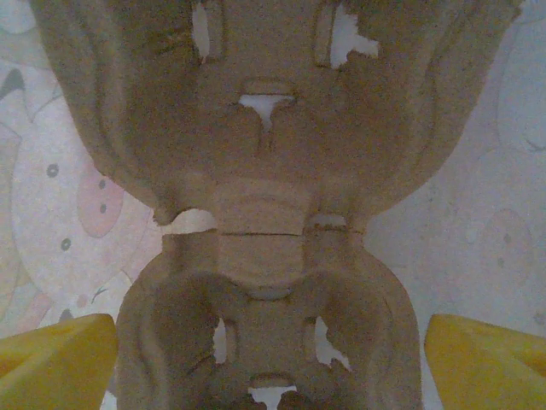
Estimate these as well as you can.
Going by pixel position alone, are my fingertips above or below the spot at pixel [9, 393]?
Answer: above
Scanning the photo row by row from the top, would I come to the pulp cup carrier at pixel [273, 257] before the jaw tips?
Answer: yes
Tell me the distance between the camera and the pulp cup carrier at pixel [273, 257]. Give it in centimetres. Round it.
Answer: 12 cm
